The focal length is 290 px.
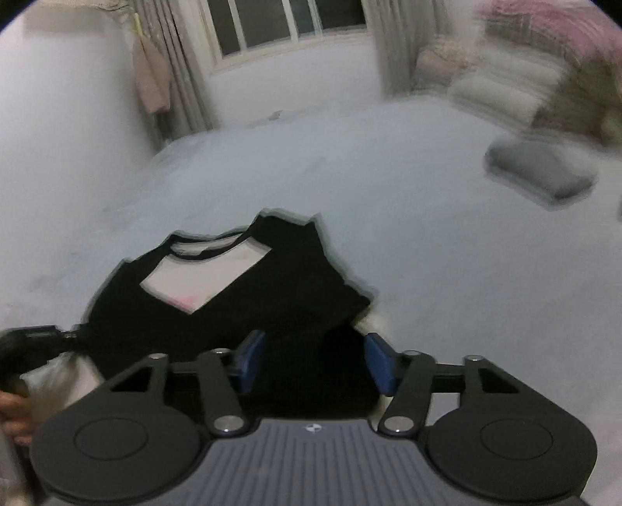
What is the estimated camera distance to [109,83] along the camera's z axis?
136.0 centimetres

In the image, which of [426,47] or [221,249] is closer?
[221,249]

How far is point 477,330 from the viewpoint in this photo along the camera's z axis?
200 millimetres

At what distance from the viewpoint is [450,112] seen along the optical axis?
817 millimetres

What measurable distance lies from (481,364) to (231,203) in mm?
499

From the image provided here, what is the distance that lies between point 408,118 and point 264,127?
64.2 centimetres

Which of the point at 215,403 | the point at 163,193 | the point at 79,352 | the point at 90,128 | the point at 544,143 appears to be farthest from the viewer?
the point at 90,128

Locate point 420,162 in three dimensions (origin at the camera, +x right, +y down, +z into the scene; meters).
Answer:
(0.197, -0.197, 0.484)

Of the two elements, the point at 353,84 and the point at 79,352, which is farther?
the point at 353,84

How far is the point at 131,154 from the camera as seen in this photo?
1.698 m

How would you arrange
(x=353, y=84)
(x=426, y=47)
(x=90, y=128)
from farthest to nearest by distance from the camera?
1. (x=353, y=84)
2. (x=426, y=47)
3. (x=90, y=128)

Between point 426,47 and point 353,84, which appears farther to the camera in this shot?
point 353,84

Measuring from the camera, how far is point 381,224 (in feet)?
1.144

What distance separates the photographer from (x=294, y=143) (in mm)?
778

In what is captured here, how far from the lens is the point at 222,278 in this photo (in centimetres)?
32.0

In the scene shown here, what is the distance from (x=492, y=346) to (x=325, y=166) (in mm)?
468

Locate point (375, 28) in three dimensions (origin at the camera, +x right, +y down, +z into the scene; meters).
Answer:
(0.468, -1.811, 1.579)

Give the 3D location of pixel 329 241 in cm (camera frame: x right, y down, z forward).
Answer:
(1.9, -3.4, 34.2)

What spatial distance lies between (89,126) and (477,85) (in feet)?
6.763

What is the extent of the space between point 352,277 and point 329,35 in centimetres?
242.8

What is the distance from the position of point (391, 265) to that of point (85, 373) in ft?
1.194

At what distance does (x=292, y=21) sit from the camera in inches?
66.88

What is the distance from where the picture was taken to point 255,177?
59.5 centimetres
